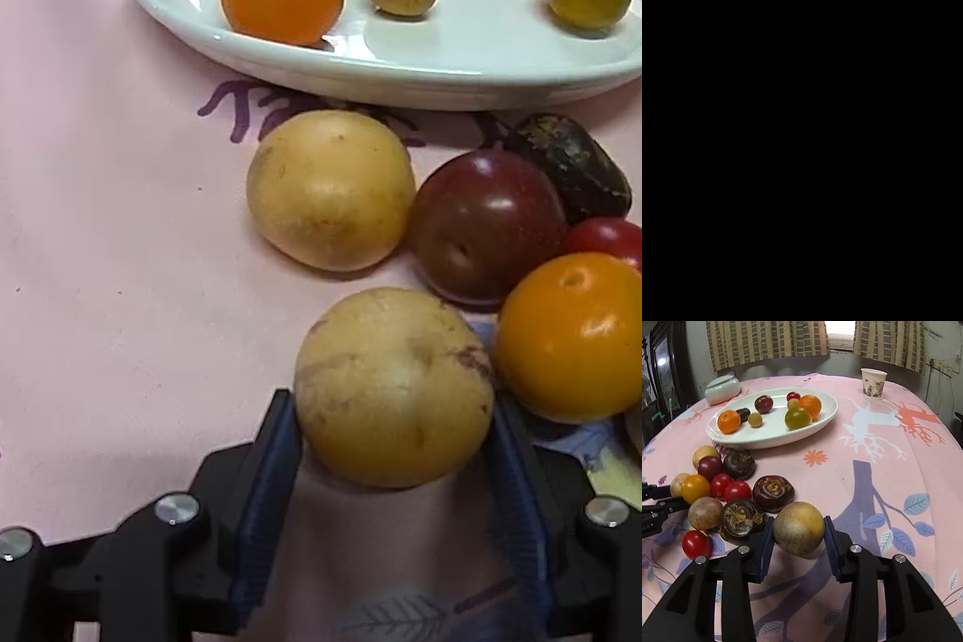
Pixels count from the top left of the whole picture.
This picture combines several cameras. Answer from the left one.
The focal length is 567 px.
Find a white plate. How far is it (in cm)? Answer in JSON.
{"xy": [482, 79], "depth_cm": 15.2}
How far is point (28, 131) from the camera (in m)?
0.17
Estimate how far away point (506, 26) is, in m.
0.23
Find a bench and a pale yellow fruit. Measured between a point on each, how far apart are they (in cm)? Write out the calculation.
Bench: at (20, 246), depth ≈ 14.8 cm
Pale yellow fruit: at (391, 387), depth ≈ 9.9 cm
Offset across the image ≈ 11.7 cm
Depth offset = 14.8 − 9.9 = 4.9 cm
Straight-line distance = √(offset across the image² + depth offset²) = √(11.7² + 4.9²) = 12.7 cm
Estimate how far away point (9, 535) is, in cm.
6.3
